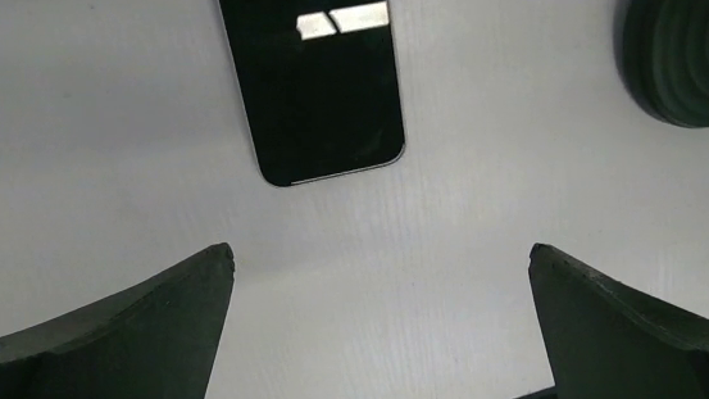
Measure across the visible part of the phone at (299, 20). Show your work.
Real span ≈ 6.9 cm
Opposite edges: (229, 36), (387, 2)
Span in pixels = √((387 − 229)² + (36 − 2)²) = 162 px
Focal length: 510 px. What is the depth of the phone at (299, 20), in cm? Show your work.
Distance = focal length × real span ÷ span in pixels = 510 × 6.9 ÷ 162 = 21.7 cm
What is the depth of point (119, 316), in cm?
9.1
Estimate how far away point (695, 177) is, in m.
0.298
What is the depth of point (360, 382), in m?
0.287
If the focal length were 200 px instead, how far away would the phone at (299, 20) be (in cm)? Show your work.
Distance = focal length × real span ÷ span in pixels = 200 × 6.9 ÷ 162 = 8.5 cm
